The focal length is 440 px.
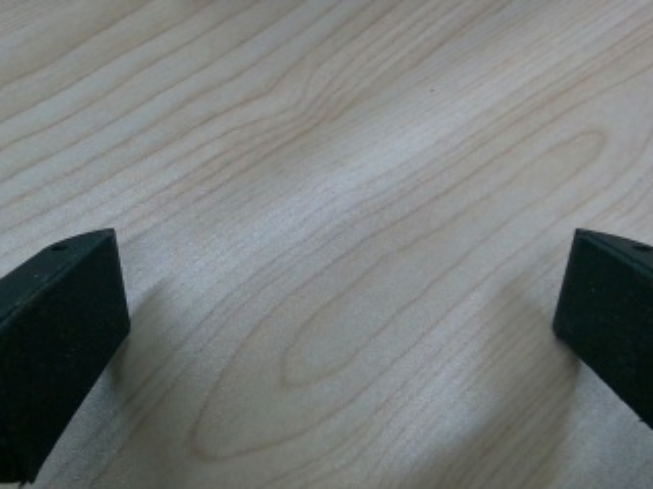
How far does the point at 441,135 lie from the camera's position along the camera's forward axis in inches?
4.63

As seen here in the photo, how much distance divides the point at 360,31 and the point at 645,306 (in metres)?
0.104

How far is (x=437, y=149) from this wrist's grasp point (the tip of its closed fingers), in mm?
41

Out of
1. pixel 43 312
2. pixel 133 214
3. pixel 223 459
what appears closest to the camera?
pixel 43 312

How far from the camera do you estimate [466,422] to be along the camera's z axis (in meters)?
0.089

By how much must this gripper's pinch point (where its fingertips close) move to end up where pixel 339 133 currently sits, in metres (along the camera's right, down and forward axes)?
(0.000, -0.037, 0.002)

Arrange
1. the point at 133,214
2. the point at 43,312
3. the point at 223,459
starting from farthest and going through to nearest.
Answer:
the point at 133,214, the point at 223,459, the point at 43,312

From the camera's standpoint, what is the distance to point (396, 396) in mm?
91

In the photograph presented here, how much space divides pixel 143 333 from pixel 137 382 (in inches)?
0.40

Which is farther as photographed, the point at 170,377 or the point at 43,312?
the point at 170,377

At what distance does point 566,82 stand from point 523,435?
96 millimetres

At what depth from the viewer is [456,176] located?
113 millimetres

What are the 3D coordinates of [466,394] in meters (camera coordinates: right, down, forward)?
(0.028, 0.031, 0.091)

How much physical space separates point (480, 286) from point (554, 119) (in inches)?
2.15

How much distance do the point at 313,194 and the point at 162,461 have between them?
6.6 cm

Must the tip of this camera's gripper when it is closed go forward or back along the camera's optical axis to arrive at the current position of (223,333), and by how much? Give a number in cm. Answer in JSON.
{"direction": "back", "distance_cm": 2.0}

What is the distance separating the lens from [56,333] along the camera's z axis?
2.45 inches

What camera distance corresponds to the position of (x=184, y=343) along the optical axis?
93 mm

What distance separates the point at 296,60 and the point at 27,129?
0.075 metres

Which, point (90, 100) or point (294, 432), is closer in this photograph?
point (294, 432)

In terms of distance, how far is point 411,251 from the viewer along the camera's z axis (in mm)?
104

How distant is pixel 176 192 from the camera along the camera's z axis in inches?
4.22

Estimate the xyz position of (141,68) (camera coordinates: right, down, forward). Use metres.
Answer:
(-0.053, -0.050, 0.123)

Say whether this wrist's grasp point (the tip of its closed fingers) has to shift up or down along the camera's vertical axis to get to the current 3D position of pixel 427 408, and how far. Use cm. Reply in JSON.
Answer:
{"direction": "down", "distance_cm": 2.5}

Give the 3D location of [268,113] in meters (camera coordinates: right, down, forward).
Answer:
(-0.016, -0.035, 0.118)

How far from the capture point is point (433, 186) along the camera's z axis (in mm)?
111
